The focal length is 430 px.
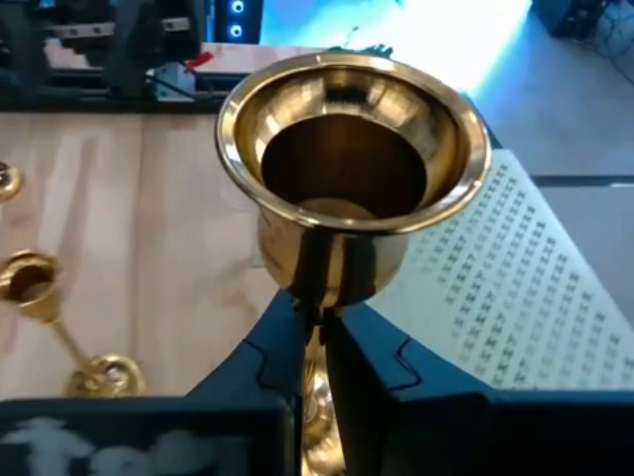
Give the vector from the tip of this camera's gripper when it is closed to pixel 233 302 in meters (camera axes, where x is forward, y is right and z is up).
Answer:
(0.315, -0.085, -0.046)

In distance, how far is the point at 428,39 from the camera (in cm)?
262.0

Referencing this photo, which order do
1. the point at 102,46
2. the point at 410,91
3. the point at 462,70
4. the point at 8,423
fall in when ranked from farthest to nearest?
the point at 462,70 → the point at 102,46 → the point at 410,91 → the point at 8,423

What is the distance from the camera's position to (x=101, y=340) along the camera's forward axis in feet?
1.226

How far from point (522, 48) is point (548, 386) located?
3.029 m

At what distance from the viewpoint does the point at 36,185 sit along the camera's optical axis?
18.09 inches

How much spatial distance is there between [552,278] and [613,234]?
1879mm

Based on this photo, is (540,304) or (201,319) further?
(201,319)

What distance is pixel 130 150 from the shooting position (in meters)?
0.518

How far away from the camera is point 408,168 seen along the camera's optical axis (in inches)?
3.84

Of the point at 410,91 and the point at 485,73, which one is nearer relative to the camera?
the point at 410,91

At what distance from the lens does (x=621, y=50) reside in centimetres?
285.3

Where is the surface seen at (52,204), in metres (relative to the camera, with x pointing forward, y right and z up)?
(0.450, -0.294, 0.037)

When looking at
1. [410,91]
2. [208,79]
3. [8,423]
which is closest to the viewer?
[8,423]

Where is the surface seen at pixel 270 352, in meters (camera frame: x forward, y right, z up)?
(0.070, -0.008, -0.019)

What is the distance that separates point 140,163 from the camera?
1.674 ft

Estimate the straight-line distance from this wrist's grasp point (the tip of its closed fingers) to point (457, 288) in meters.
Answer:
0.214

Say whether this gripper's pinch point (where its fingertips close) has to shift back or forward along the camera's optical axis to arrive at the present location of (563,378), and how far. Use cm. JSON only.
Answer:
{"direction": "forward", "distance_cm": 16.4}

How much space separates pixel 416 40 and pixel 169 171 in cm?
246.0

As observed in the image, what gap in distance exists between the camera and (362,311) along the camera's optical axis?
0.294 feet

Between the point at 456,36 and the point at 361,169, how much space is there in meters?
3.005

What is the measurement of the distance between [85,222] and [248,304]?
202mm

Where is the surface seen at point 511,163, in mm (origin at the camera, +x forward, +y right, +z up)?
(394, 171, 66)

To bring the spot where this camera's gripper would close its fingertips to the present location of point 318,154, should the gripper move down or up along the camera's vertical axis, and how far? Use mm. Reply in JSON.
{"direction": "up", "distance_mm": 38}

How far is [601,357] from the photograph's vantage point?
0.940 feet

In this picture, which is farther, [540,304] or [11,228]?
[11,228]

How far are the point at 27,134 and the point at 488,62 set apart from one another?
8.626 ft
